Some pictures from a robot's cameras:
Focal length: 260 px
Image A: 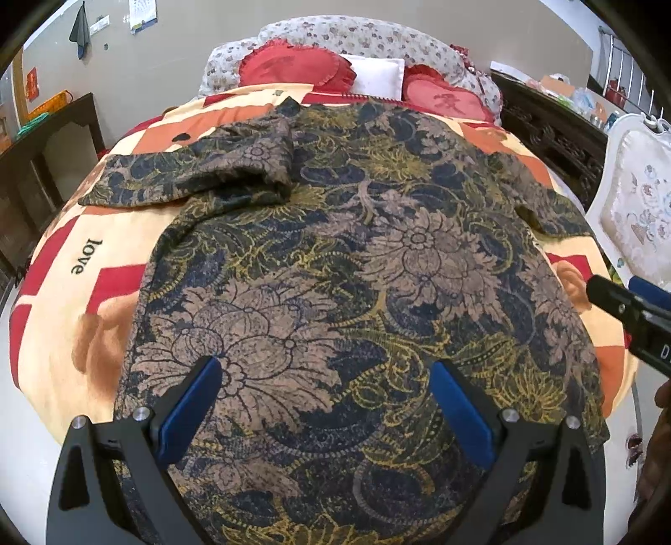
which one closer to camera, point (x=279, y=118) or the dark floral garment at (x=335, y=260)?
The dark floral garment at (x=335, y=260).
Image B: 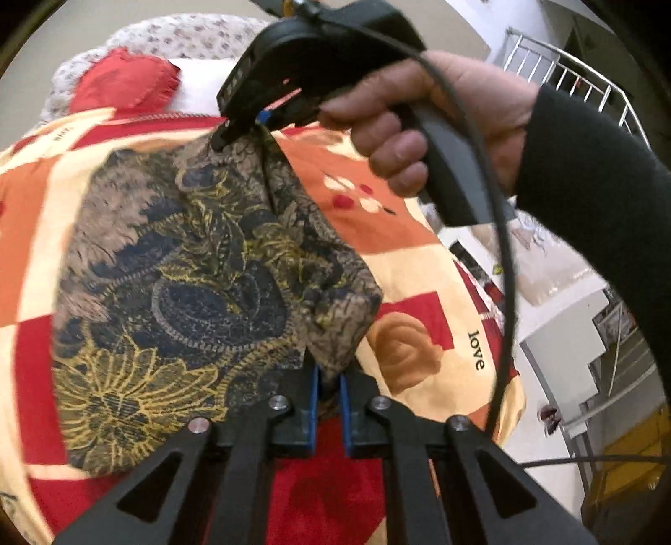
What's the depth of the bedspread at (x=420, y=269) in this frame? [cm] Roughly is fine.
37cm.
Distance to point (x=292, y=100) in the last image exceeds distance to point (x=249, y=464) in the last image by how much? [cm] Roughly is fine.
12cm.
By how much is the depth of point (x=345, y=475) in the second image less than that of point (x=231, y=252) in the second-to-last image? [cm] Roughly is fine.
7cm.
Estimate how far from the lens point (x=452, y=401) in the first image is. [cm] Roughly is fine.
8cm.
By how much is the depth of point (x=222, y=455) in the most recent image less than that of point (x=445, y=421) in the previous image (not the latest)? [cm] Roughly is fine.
7cm.
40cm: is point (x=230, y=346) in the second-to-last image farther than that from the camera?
No.
